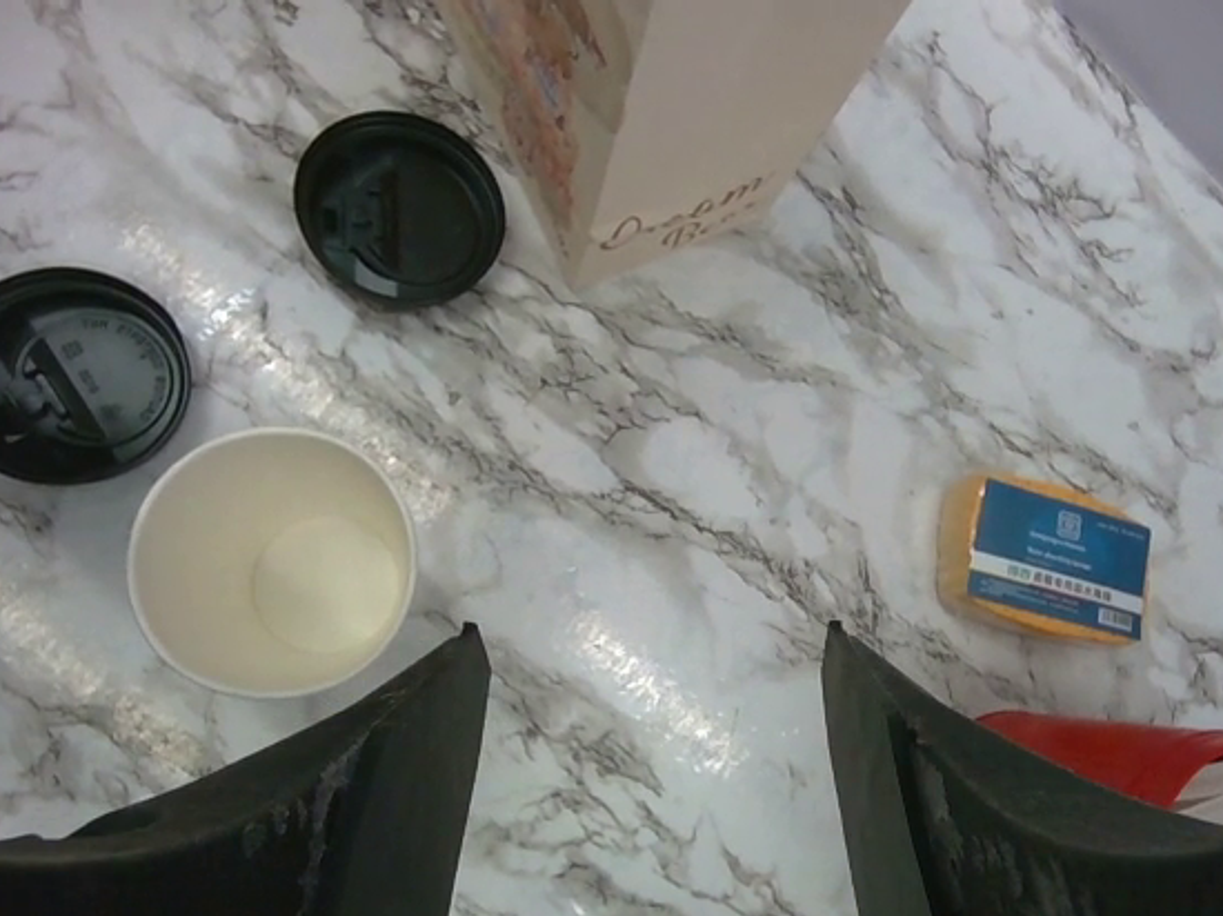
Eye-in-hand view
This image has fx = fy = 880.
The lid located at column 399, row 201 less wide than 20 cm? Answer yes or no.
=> Yes
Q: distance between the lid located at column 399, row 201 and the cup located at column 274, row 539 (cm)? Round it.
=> 17
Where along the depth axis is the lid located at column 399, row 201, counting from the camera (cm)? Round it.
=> 41
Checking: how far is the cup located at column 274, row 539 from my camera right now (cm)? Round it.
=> 38
